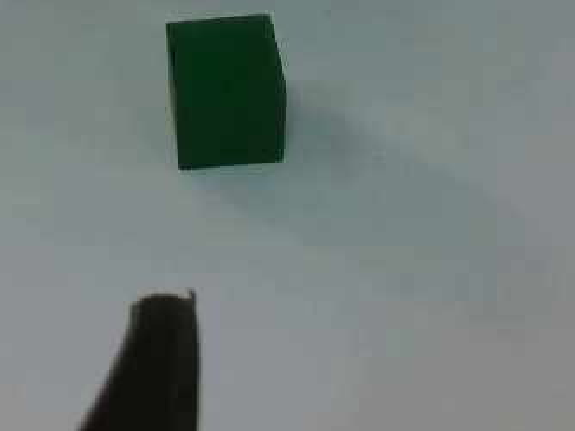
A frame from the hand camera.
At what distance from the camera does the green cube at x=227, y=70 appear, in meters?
Approximately 0.462 meters.
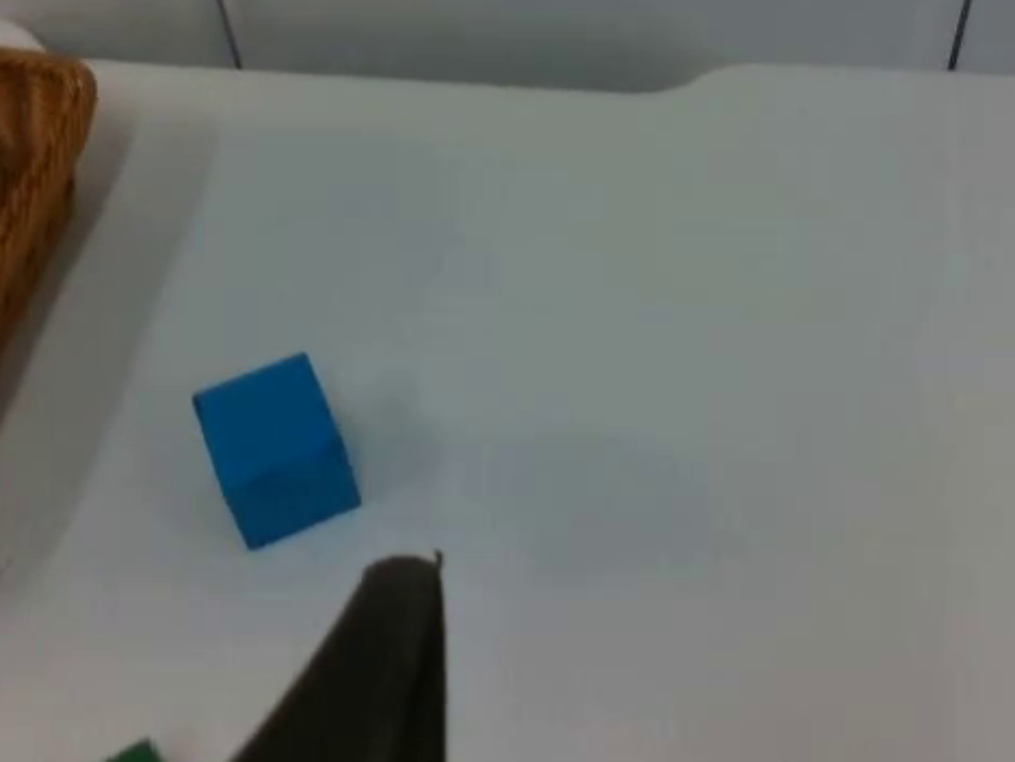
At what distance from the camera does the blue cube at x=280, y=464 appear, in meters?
Approximately 0.508 meters.
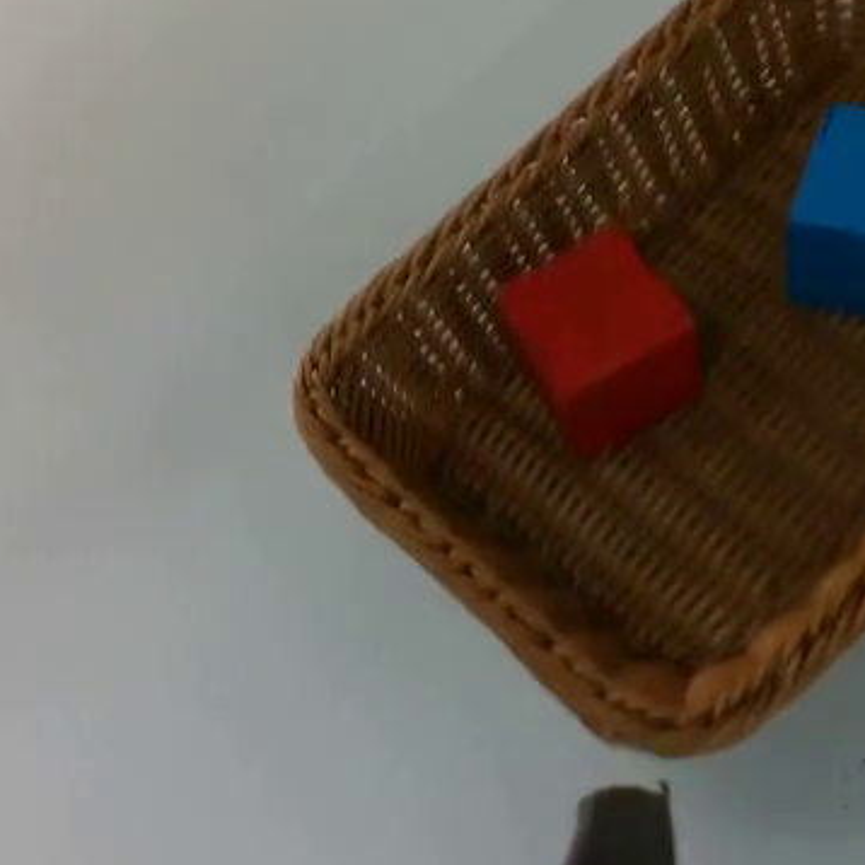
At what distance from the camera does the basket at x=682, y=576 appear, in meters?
Approximately 0.488 meters.
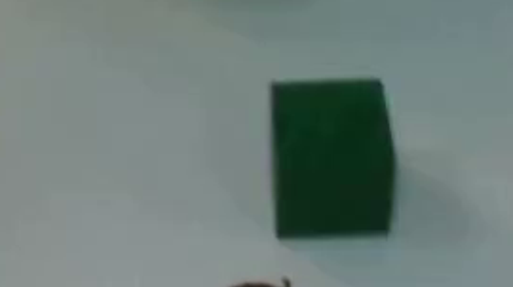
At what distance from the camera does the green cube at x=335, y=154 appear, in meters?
Approximately 0.468 meters.
